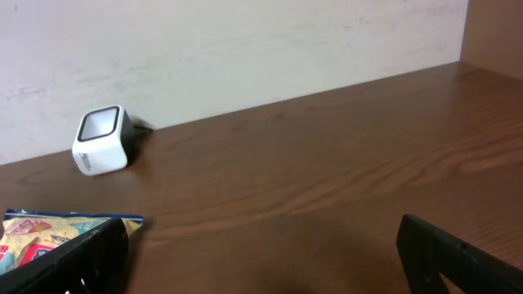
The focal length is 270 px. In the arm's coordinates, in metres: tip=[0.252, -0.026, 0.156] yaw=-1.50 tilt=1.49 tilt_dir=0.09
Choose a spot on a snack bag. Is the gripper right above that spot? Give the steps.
Snack bag: pixel (49, 233)
Spot straight below the gripper: below the picture
Offset right in the picture ≈ -0.231 m
Offset up in the picture ≈ 0.116 m
Picture right, in the arm's axes = (cos(yaw), sin(yaw)) = (cos(-1.50), sin(-1.50)) = (0.071, -0.997)
Picture up, in the arm's axes = (-sin(yaw), cos(yaw)) = (0.997, 0.071)
Move = offset right × picture right + offset up × picture up = -0.231 × (0.071, -0.997) + 0.116 × (0.997, 0.071) = (0.099, 0.239) m
Goal = tip + move = (0.252, -0.026) + (0.099, 0.239) = (0.351, 0.213) m
Length of the move = √(0.099² + 0.239²) = 0.259 m
Lined up (within 0.02 m)? 0.259 ≥ 0.02, so no
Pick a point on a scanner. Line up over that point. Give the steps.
Scanner: pixel (103, 140)
Spot straight below the gripper: below the picture
Offset right in the picture ≈ -0.289 m
Offset up in the picture ≈ 0.323 m
Picture right, in the arm's axes = (cos(yaw), sin(yaw)) = (cos(-1.50), sin(-1.50)) = (0.071, -0.997)
Picture up, in the arm's axes = (-sin(yaw), cos(yaw)) = (0.997, 0.071)
Move = offset right × picture right + offset up × picture up = -0.289 × (0.071, -0.997) + 0.323 × (0.997, 0.071) = (0.302, 0.311) m
Goal = tip + move = (0.252, -0.026) + (0.302, 0.311) = (0.554, 0.285) m
Length of the move = √(0.302² + 0.311²) = 0.434 m
Lined up already (within 0.02 m)? 0.434 ≥ 0.02, so no
